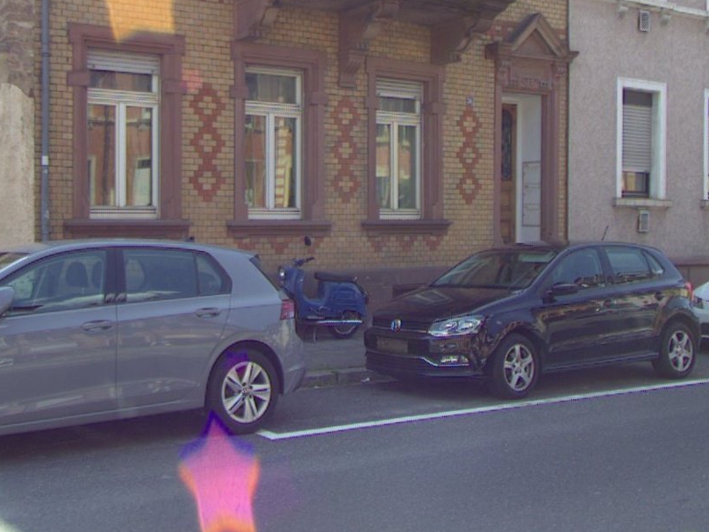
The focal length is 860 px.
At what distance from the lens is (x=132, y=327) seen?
236 inches

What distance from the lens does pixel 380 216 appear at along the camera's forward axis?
12.6 metres

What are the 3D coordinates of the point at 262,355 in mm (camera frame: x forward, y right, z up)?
(6858, -736, -677)

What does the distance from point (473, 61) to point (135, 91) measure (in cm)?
551

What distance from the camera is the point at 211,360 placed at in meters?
6.44

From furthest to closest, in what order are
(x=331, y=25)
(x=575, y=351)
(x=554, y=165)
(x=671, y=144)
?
(x=671, y=144)
(x=554, y=165)
(x=331, y=25)
(x=575, y=351)

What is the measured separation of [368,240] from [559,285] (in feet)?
13.4

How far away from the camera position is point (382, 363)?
855 centimetres

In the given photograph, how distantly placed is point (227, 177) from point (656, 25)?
9.19 m

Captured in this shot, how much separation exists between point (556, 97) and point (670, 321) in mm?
5680

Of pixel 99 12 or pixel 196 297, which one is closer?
pixel 196 297

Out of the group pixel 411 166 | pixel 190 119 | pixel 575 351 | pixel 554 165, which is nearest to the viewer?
pixel 575 351

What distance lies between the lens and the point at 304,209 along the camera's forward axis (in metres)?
11.7

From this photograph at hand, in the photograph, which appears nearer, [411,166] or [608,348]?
[608,348]

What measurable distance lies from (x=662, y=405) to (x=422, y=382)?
7.28ft

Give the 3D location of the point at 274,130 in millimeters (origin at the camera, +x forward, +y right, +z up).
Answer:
(12197, -1157, 1846)

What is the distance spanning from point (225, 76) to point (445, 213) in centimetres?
415

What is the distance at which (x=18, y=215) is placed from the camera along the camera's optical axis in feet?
30.3

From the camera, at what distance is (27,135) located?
922 centimetres

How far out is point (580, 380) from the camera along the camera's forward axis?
944cm

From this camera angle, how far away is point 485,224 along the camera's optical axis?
13808mm

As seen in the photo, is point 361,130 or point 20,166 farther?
point 361,130

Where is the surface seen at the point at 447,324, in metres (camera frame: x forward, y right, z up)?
(8.32, 0.83, -0.51)
